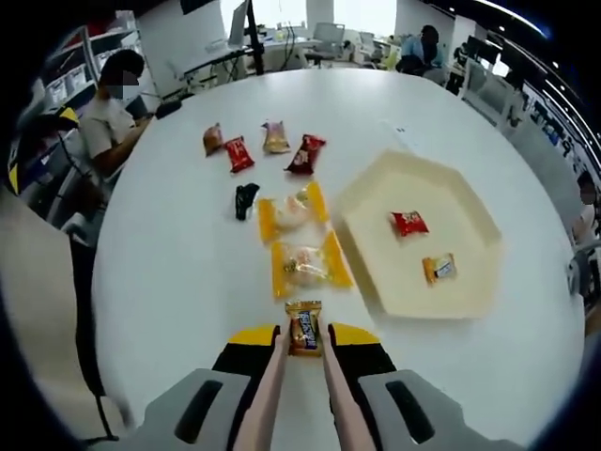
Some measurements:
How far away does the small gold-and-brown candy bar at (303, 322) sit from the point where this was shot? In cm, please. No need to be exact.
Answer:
About 13 centimetres from the camera.
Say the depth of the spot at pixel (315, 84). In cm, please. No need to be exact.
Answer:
Somewhere near 43 centimetres.
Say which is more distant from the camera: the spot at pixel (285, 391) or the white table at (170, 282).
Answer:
The white table at (170, 282) lies farther out.
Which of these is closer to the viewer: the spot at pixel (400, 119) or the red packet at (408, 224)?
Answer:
Pretty sure it's the red packet at (408, 224).
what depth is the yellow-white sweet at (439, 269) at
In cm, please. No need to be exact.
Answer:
It's roughly 17 centimetres from the lens.
